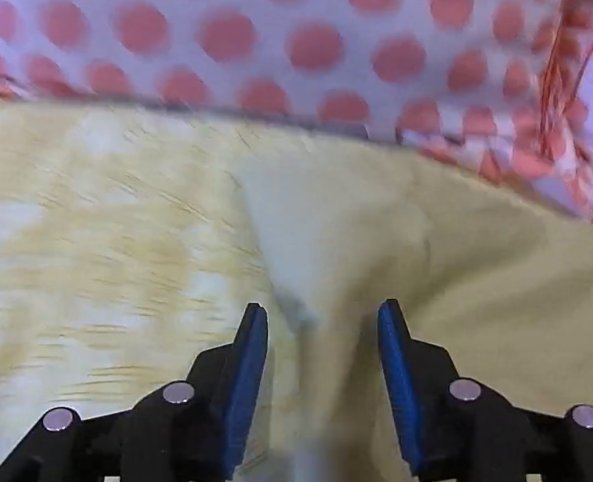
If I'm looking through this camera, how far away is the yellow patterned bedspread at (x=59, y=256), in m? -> 0.15 m
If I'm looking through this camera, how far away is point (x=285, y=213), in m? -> 0.18 m
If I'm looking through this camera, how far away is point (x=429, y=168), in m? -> 0.23 m
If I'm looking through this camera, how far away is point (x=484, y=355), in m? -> 0.15 m
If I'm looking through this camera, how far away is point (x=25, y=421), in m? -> 0.11 m
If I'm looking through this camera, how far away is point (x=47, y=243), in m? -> 0.15 m
